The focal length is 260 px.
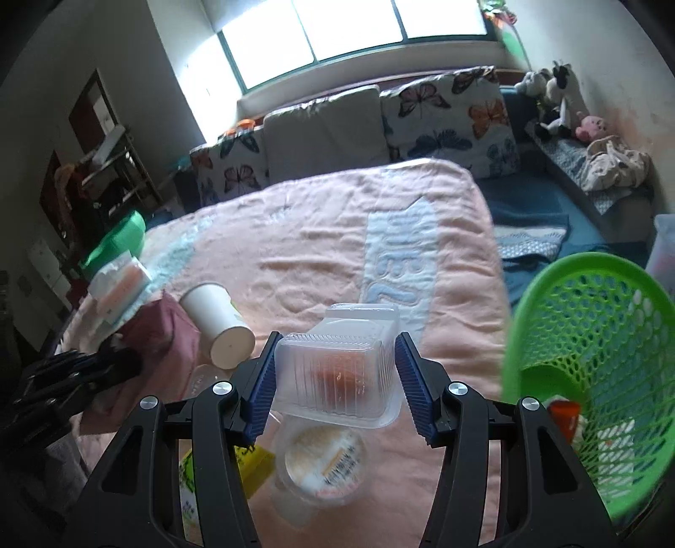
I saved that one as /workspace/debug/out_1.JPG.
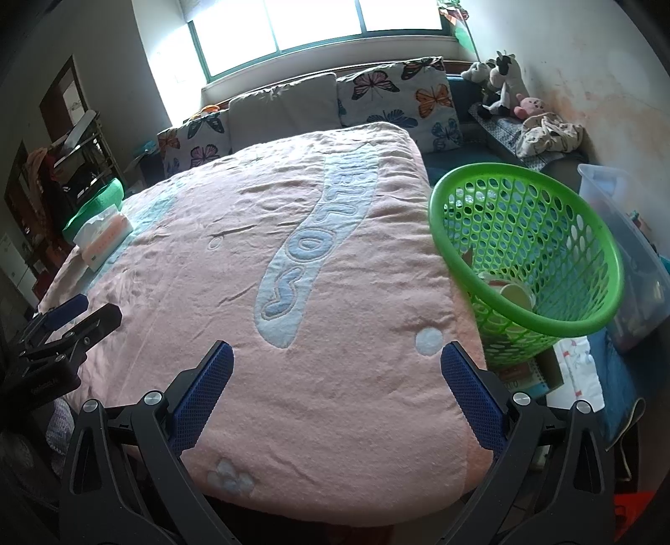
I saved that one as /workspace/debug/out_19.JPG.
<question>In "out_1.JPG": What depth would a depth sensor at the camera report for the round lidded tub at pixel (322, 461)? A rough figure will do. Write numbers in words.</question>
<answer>Fourteen centimetres.</answer>
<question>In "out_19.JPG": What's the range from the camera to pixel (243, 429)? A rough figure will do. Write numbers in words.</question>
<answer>Sixteen centimetres.</answer>
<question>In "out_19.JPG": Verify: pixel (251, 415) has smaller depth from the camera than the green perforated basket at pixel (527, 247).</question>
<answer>Yes.</answer>
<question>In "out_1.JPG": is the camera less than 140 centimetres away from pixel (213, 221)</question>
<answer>Yes.</answer>
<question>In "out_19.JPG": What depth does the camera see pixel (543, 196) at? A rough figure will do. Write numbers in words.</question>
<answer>Twenty-eight centimetres.</answer>
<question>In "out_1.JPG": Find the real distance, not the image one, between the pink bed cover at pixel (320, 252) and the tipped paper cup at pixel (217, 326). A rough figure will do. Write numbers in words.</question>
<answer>Seventeen centimetres.</answer>
